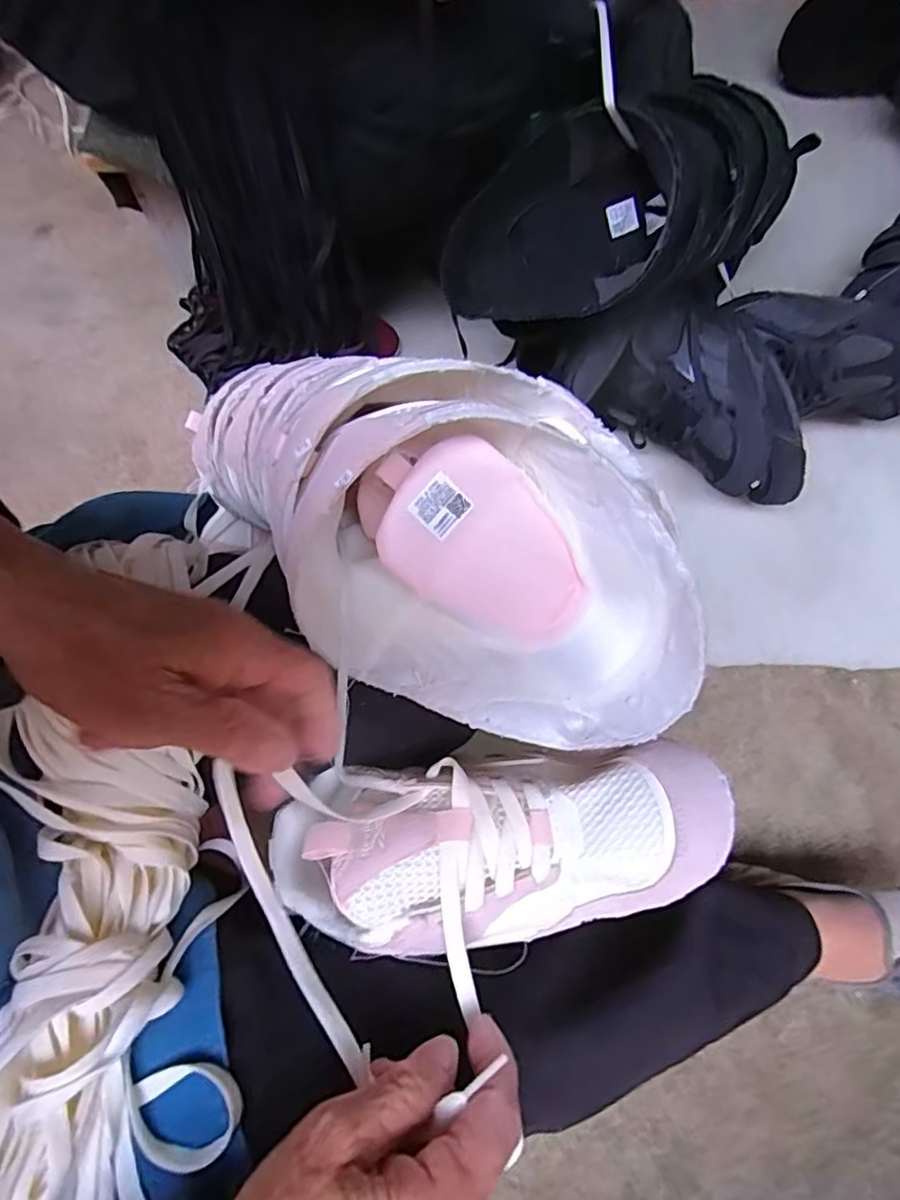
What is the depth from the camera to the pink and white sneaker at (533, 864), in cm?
27.7
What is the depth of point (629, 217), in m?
0.48
